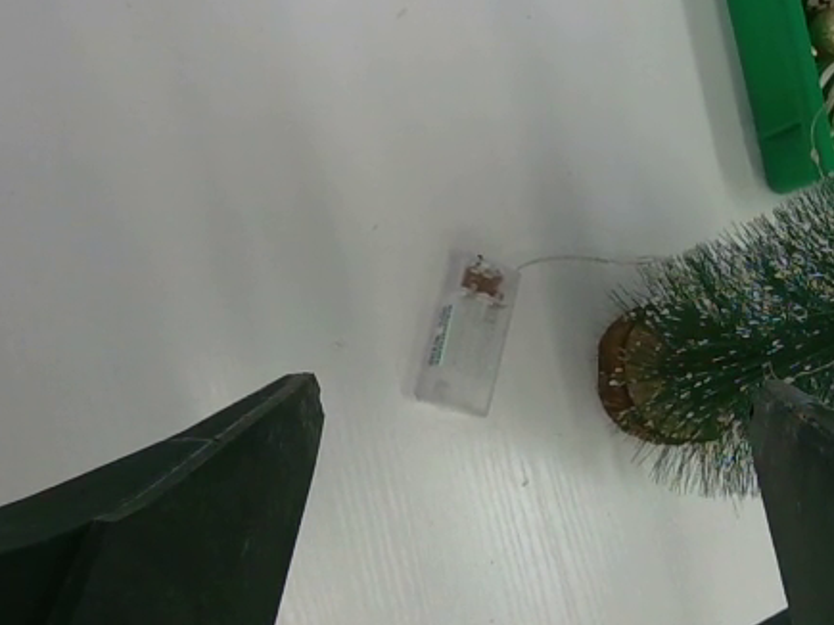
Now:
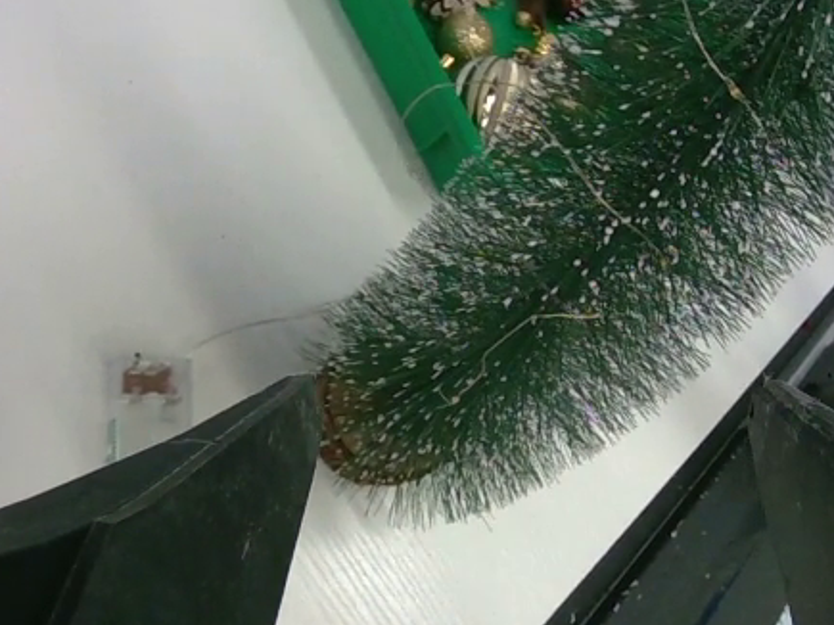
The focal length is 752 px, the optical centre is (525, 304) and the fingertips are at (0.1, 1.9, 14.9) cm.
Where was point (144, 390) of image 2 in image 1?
[479, 288]
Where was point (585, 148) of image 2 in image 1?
out of view
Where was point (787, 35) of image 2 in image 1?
out of view
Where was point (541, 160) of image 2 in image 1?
out of view
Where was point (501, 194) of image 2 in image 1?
out of view
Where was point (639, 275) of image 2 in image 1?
out of view
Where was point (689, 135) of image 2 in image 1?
out of view
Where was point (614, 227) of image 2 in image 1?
out of view
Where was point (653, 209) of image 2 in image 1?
out of view
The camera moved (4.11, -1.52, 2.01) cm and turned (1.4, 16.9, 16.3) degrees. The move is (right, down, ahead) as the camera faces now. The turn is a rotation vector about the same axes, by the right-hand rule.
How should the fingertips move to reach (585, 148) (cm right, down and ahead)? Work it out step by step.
In image 1: out of view, so can't triangulate
Depth by eye ≈ 20.0 cm
Right of the camera = (x − centre x) × depth / focal length = (585 − 525) × 20.0 / 752 = 1.6 cm
Down from the camera = (y − centre y) × depth / focal length = (148 − 304) × 20.0 / 752 = -4.1 cm
From the fingertips = (right, down, depth) − fingertips = (1.6, -4.1, 20.0) − (0.1, 1.9, 14.9) = (1.5, -6.0, 5.1) cm
Is that point where the fingertips would close? no
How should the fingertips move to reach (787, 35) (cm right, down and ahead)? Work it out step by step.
In image 1: out of view, so can't triangulate
Depth by eye ≈ 16.3 cm
Right of the camera = (x − centre x) × depth / focal length = (787 − 525) × 16.3 / 752 = 5.7 cm
Down from the camera = (y − centre y) × depth / focal length = (35 − 304) × 16.3 / 752 = -5.8 cm
From the fingertips = (right, down, depth) − fingertips = (5.7, -5.8, 16.3) − (0.1, 1.9, 14.9) = (5.6, -7.7, 1.4) cm
Is that point where the fingertips would close? no
